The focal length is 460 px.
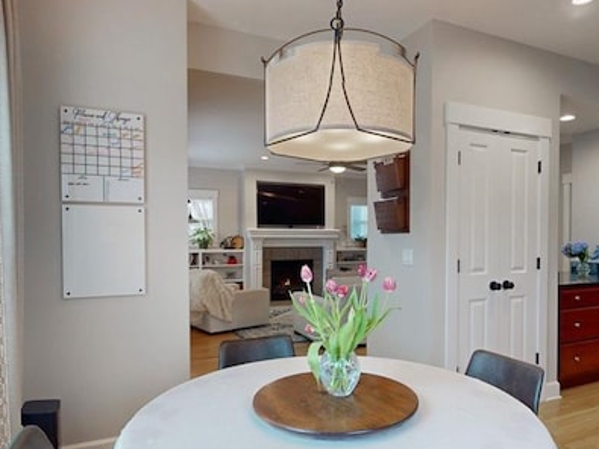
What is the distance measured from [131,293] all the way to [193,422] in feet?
5.05

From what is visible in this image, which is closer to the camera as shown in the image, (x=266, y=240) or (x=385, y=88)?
(x=385, y=88)

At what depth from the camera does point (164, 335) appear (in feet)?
8.86

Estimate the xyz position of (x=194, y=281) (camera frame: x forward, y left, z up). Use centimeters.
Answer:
(578, 129, -72)

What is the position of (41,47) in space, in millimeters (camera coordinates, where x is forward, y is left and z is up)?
(2526, 1337, 917)

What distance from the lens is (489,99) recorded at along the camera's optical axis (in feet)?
10.5

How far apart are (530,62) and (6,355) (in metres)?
3.72

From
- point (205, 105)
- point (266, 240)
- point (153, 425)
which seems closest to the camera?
point (153, 425)

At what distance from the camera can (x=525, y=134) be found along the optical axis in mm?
3289

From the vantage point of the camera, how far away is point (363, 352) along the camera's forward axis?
472 cm

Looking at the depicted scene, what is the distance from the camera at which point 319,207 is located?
8.70 metres

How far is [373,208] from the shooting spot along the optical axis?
3.52 meters

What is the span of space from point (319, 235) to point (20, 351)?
262 inches

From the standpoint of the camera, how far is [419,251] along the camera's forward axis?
306cm

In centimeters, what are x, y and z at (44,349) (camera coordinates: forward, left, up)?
(248, 134, -67)

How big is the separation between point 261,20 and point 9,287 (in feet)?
7.11

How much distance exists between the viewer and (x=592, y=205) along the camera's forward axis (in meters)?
4.57

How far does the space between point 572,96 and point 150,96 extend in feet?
10.3

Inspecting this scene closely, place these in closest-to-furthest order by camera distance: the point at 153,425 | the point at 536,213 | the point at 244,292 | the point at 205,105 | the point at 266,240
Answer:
the point at 153,425, the point at 536,213, the point at 205,105, the point at 244,292, the point at 266,240

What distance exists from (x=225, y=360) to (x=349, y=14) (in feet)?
7.48

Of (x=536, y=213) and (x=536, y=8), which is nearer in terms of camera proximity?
(x=536, y=8)

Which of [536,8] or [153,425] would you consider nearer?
[153,425]

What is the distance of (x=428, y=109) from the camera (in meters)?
3.01
